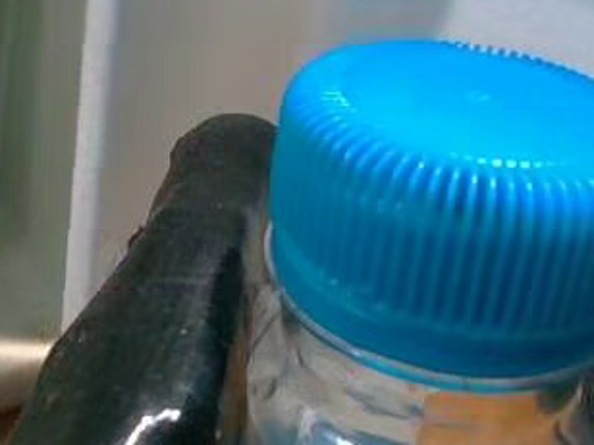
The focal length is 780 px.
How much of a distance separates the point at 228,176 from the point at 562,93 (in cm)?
3.3

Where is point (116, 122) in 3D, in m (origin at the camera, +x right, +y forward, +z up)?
(-0.053, 0.228, 0.029)

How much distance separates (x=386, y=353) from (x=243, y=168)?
0.085ft

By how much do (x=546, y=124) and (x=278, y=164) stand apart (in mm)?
23

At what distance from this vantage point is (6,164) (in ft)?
1.51

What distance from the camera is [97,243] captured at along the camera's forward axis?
0.25 meters

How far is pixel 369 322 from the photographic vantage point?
2.46 inches

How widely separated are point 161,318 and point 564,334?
32mm

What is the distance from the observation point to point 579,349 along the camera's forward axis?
64 mm

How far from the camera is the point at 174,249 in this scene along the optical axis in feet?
0.23

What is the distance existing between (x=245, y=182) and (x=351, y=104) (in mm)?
18

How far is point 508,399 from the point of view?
0.07 meters

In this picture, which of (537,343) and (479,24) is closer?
(537,343)

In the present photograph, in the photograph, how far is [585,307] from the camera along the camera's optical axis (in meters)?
0.06

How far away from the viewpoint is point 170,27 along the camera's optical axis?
21.8 centimetres

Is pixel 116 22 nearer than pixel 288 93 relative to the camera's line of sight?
No

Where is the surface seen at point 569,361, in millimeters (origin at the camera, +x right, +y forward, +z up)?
(23, 64, -11)

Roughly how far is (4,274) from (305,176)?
0.42 m

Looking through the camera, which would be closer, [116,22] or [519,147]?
[519,147]

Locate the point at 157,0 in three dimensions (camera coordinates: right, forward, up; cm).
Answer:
(-3.9, 21.2, 6.1)

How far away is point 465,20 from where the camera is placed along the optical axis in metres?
0.24
